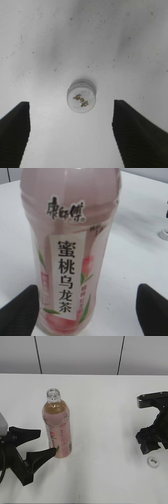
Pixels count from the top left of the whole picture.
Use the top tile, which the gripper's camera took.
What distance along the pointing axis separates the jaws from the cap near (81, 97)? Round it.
Looks like 0.04 metres.
